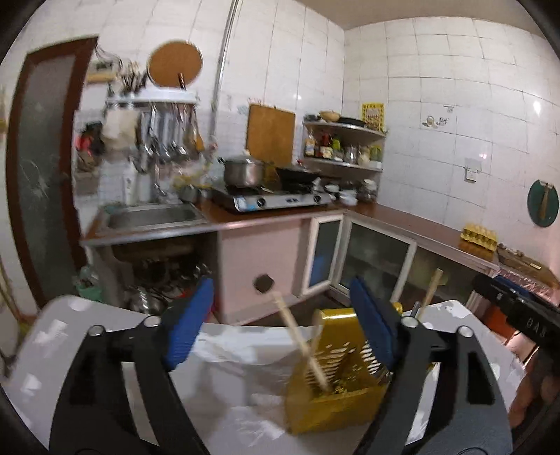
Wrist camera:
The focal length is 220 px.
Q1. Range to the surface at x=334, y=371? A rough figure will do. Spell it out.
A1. twenty-three centimetres

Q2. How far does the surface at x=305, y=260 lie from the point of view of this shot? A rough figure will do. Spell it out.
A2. one hundred thirty-eight centimetres

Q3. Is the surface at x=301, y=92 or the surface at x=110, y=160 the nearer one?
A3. the surface at x=110, y=160

